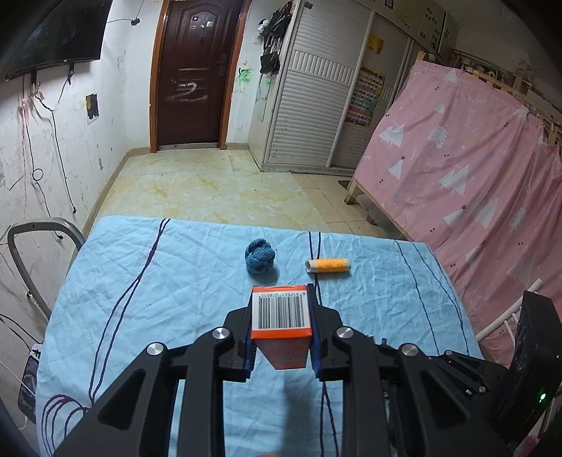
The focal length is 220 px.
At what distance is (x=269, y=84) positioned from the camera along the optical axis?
159.4 cm

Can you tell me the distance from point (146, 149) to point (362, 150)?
8.327ft

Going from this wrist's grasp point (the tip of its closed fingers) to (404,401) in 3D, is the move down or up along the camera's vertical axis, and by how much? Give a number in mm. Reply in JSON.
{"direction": "down", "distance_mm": 18}

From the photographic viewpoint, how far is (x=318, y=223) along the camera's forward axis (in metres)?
1.644

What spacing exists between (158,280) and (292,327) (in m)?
0.185

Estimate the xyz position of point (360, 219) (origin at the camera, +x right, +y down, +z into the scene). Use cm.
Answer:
(68.7, -17.6, 180.7)

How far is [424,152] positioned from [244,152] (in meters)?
1.911

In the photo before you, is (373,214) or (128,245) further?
(373,214)

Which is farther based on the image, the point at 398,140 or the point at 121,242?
the point at 398,140

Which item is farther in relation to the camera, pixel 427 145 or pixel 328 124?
pixel 328 124

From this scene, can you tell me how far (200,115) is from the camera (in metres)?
2.012

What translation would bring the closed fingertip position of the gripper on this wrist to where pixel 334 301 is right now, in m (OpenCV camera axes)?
(0.061, 0.036, 0.106)

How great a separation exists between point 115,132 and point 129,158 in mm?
477

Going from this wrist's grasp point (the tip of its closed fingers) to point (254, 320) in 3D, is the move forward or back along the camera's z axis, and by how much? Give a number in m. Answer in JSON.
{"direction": "back", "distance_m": 0.047}

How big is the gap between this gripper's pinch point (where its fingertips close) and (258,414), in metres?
0.110

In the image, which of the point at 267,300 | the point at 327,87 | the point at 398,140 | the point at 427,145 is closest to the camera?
the point at 267,300

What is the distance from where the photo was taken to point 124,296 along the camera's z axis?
177mm

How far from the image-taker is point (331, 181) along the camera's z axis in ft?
7.320

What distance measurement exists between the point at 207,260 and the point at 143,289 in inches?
3.28

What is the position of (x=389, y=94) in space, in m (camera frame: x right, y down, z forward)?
(1.213, -1.650, 1.822)

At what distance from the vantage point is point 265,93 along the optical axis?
170.9 cm

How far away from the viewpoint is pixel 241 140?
93.02 inches

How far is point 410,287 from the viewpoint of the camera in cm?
27.4

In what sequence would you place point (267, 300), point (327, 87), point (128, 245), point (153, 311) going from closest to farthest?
point (267, 300) → point (153, 311) → point (128, 245) → point (327, 87)

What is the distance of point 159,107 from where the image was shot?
1730 mm

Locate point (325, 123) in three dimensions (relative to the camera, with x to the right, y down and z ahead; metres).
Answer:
(0.422, -1.145, 1.886)

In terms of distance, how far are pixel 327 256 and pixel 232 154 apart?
2284 mm
